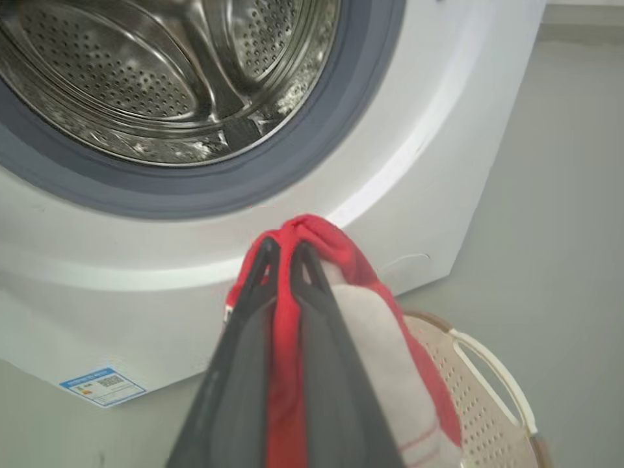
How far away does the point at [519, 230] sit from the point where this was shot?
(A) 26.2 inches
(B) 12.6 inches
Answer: A
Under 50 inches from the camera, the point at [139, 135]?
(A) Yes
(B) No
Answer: A
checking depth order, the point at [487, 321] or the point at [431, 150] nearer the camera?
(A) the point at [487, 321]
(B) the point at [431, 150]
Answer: B
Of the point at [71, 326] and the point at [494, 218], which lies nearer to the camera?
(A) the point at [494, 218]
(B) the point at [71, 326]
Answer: B
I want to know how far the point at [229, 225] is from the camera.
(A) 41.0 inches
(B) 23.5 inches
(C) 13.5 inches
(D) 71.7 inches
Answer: C
